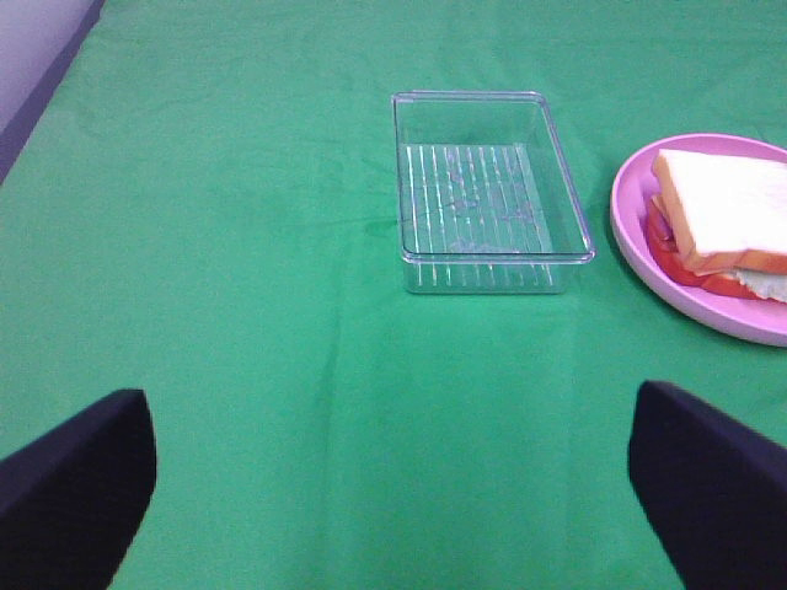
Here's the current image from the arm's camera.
1. For the bread located at (722, 202), what's the left/right correction for the gripper?
250 millimetres right.
2. How much space is there between your fingertips and the plate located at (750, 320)?
Approximately 406 millimetres.
3. Forward gap along the gripper's pointing direction between gripper tips and the bread located at (722, 202)?
Approximately 336 millimetres.
